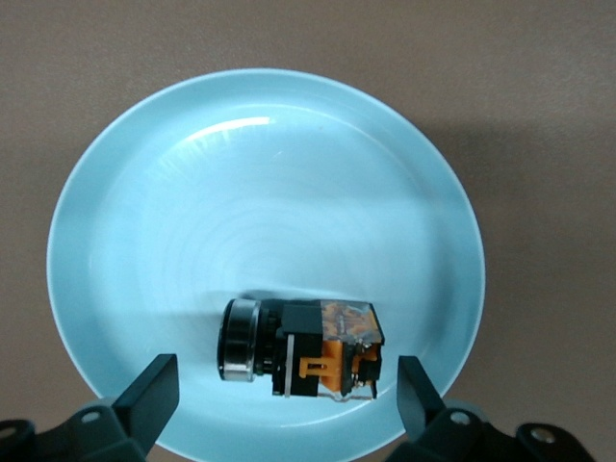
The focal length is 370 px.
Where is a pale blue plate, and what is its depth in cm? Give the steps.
Location: (269, 192)
Edges: (47, 265), (484, 265)
Span in pixels = 484 - 47 = 437 px
Physical span ≈ 18.1 cm
Distance = focal length · physical span / span in pixels = 370 · 18.1 / 437 = 15.3 cm
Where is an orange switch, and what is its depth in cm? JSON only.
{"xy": [309, 347], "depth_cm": 14.6}
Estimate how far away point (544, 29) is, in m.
0.15
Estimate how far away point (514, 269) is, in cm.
17.6
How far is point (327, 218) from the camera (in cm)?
16.4
